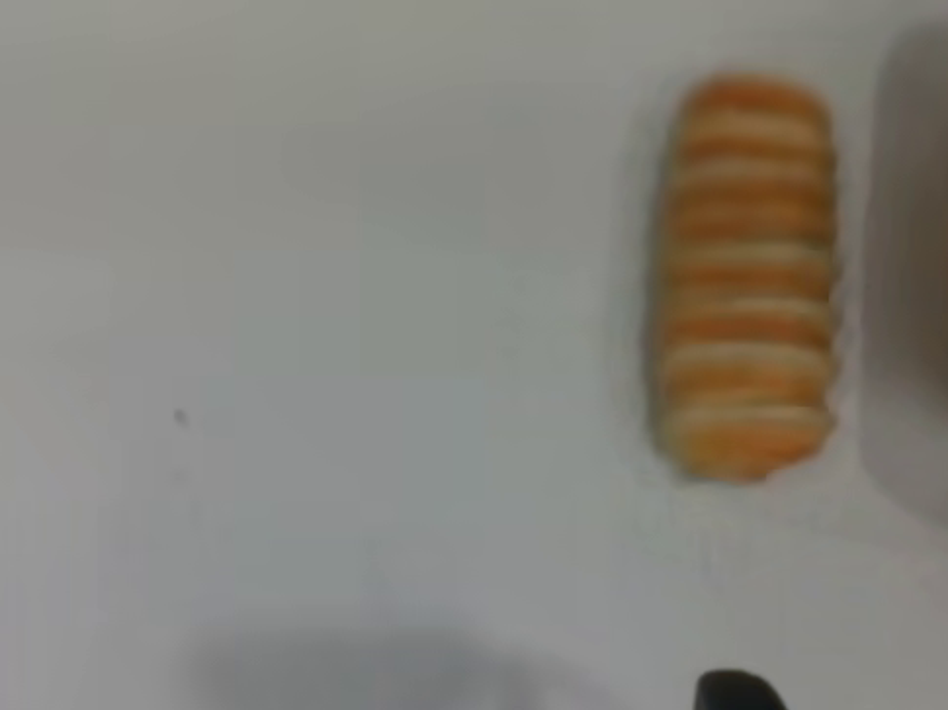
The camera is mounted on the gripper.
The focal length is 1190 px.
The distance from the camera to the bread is 15.9 in.
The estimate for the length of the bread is 5.6 in.
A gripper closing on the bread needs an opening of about 2.5 in.
